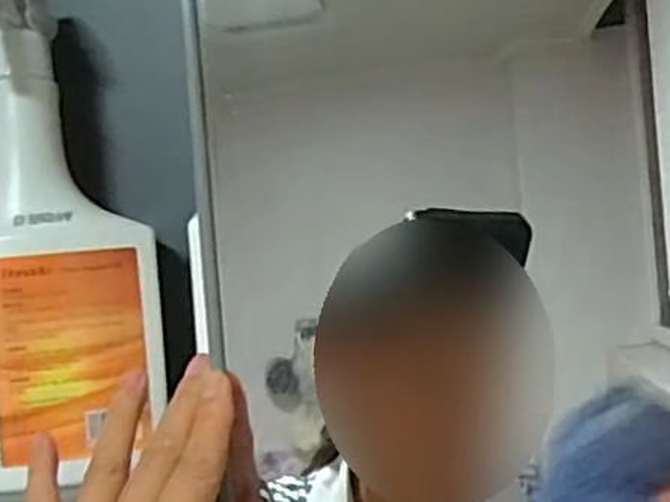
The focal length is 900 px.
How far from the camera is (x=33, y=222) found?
1.355ft

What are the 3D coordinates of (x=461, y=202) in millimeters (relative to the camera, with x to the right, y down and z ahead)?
(353, -136, 2563)

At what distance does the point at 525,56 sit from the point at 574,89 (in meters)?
0.156

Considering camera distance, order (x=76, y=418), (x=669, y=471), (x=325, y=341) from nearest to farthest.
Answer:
(x=669, y=471) < (x=76, y=418) < (x=325, y=341)

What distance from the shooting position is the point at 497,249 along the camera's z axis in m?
0.760

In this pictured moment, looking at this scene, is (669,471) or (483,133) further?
(483,133)

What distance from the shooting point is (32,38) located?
0.421 metres

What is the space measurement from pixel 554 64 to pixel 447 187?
1.422 feet

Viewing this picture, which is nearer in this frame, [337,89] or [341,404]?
[341,404]

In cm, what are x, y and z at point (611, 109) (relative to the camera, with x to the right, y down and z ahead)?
(72.3, -37.2, 240.4)

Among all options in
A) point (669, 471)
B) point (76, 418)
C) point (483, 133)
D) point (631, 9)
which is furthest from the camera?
point (483, 133)

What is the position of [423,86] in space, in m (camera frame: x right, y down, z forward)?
(0.233, -0.436, 2.405)

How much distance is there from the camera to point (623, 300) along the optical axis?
8.339 feet

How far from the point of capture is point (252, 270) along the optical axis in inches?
81.22

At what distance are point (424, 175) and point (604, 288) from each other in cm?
59.0

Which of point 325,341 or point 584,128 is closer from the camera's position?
point 325,341

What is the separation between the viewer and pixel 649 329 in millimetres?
2493

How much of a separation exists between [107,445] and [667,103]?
1.454 metres

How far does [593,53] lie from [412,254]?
1.779m

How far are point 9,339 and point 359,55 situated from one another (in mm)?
2004

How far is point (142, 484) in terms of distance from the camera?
333 mm

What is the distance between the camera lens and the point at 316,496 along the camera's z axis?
0.852m

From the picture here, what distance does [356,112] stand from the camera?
2.401 meters
